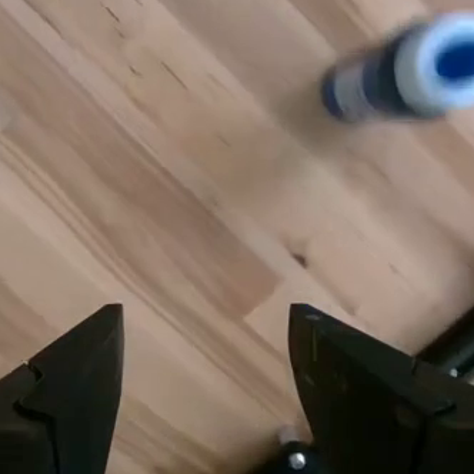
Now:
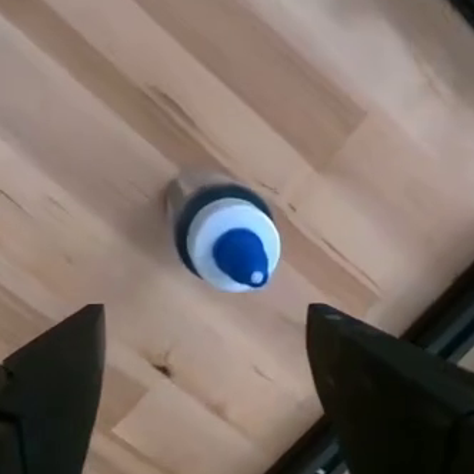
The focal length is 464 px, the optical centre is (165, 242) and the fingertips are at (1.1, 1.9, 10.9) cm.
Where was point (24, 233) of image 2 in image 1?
[184, 111]
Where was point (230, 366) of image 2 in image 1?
[366, 261]
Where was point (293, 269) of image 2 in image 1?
[439, 162]
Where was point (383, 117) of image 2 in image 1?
out of view
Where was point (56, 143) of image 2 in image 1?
[224, 23]
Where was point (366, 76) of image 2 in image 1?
out of view
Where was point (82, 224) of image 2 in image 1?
[239, 105]
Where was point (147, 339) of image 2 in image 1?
[288, 227]
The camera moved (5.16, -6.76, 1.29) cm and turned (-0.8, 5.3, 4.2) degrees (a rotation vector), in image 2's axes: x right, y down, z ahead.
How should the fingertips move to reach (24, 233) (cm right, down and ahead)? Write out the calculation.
Match in image 1: (184, 111)
Lens distortion: small
Without the rotation = (184, 111) rotated by (0.8, -5.3, -4.2) degrees = (131, 104)
Shift in y = 104 - 233 = -129 px
Pixels from centre = 104 - 242 = -138 px
Depth = (focal length * move down - pixels from centre * move ahead) / shift = (464 * (-6.76) - (-138) * 1.29) / (-129) = (-3136.64 - (-178.02)) / (-129) = -2958.62 / (-129) = 22.9 cm
Right of the camera = (x - centre x) * depth / focal length = (24 - 165) * 22.9 / 464 = -7.0 cm
Down from the camera = (y - centre y) * depth / focal length = (233 - 242) * 22.9 / 464 = -0.4 cm
Offset = (right, down, depth) - fingertips = (-7.0, -0.4, 22.9) - (1.1, 1.9, 10.9) = (-8.1, -2.3, 12.0) cm
Would closing now pinch that exact spot? no
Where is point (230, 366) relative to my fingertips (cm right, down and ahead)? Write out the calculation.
Match in image 1: (366, 261)
Lens distortion: small
Without the rotation = (366, 261) rotated by (0.8, -5.3, -4.2) degrees = (317, 241)
Shift in y = 241 - 366 = -125 px
Pixels from centre = 241 - 242 = -1 px
Depth = (focal length * move down - pixels from centre * move ahead) / shift = (464 * (-6.76) - (-1) * 1.29) / (-125) = (-3136.64 - (-1.29)) / (-125) = -3135.35 / (-125) = 25.1 cm
Right of the camera = (x - centre x) * depth / focal length = (230 - 165) * 25.1 / 464 = 3.5 cm
Down from the camera = (y - centre y) * depth / focal length = (366 - 242) * 25.1 / 464 = 6.7 cm
Offset = (right, down, depth) - fingertips = (3.5, 6.7, 25.1) - (1.1, 1.9, 10.9) = (2.4, 4.8, 14.2) cm
Would closing now pinch that exact spot? no
